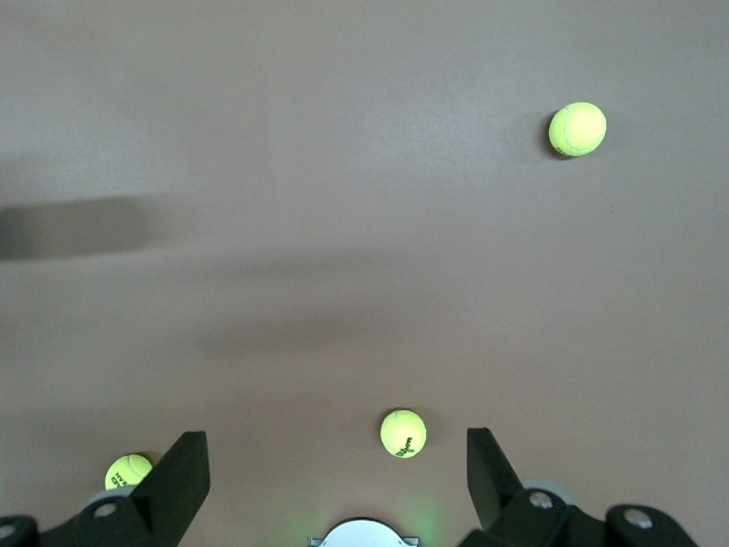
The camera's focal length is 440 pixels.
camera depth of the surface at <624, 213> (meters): 0.61
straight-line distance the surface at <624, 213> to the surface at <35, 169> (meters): 0.85
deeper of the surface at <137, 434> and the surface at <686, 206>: surface at <137, 434>
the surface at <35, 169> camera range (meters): 0.64
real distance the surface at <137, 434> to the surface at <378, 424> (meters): 0.40
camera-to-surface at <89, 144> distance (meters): 0.63
